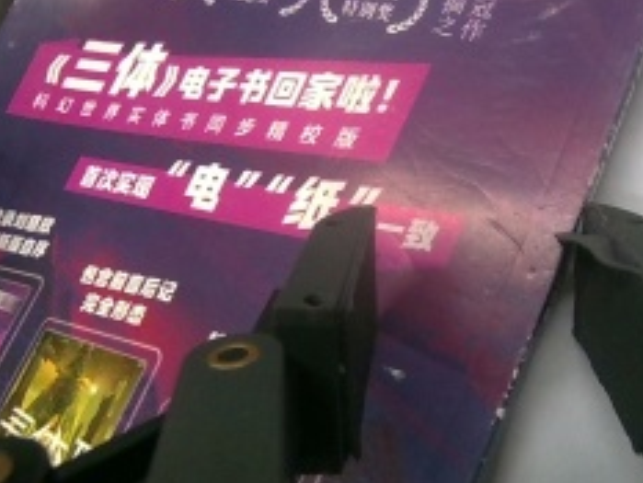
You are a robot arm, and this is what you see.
### Which is closer: pixel 567,307, pixel 343,194?
pixel 567,307

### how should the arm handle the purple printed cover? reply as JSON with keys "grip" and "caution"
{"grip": "pinch it gently by an edge", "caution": "avoid dragging the fingertips over the printed surface or bending the worn edge"}

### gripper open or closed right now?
The gripper is open, with a clear gap between its two black fingers.

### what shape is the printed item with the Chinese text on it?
It's flat and looks rectangular, with a straight right edge.

### which one is more distant the purple paperback at pixel 296,89 or pixel 531,431
purple paperback at pixel 296,89

